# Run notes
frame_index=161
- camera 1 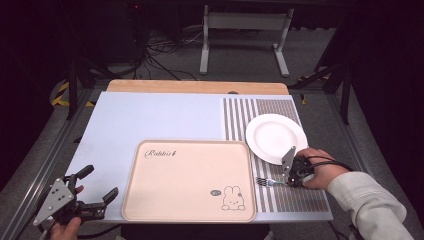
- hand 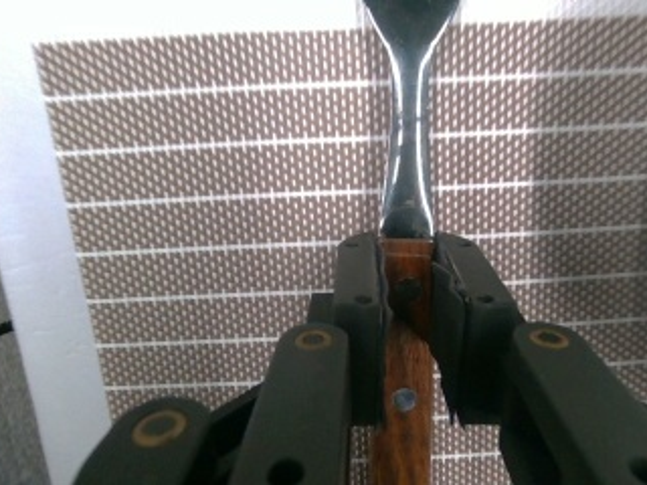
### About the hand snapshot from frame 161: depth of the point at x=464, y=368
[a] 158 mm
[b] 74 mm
b

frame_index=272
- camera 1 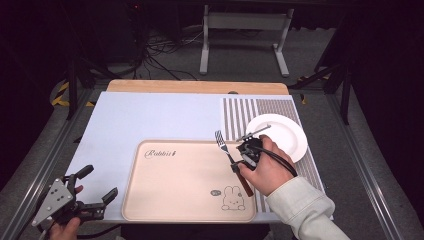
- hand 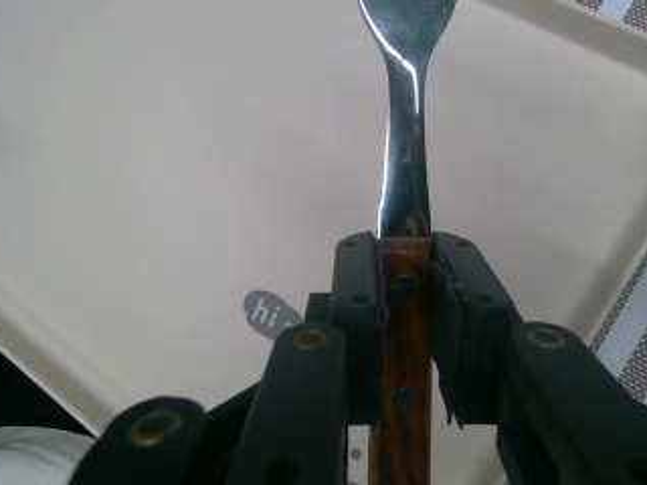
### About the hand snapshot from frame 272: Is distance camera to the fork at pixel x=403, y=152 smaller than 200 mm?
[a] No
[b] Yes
b

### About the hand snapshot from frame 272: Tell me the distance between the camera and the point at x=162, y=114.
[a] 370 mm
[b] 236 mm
b

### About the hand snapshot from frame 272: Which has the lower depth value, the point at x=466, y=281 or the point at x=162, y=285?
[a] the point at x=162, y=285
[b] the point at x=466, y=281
b

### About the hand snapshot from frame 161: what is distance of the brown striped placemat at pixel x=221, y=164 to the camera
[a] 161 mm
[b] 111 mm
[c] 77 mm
b

